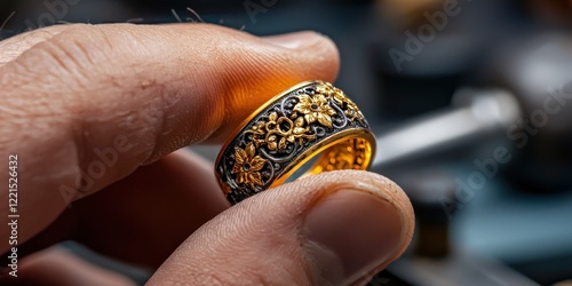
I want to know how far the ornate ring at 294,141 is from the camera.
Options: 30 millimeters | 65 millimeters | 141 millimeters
141 millimeters
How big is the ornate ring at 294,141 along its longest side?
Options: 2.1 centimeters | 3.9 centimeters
2.1 centimeters
